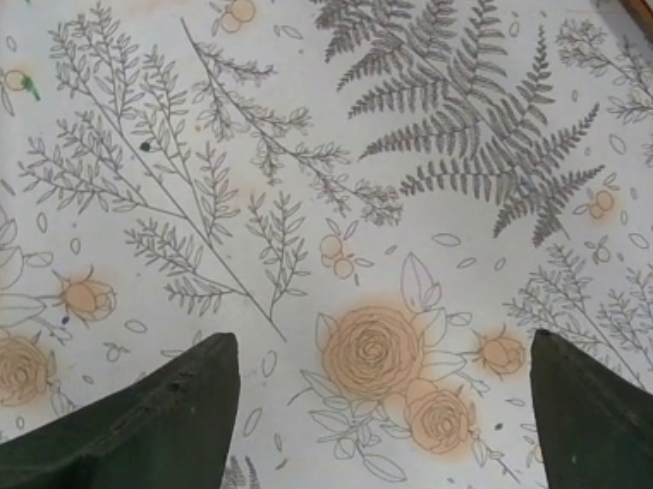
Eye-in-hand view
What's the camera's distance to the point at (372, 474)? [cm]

Maybe 28.0 cm.

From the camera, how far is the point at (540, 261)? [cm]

The depth is 29.1 cm.

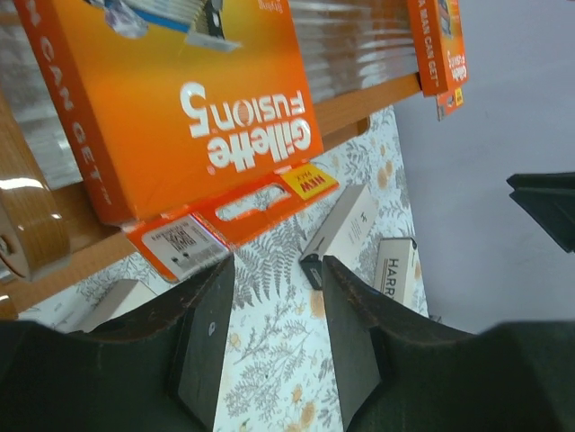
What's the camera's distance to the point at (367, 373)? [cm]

Maybe 7.7 cm.

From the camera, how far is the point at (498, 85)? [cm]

The depth is 62.1 cm.

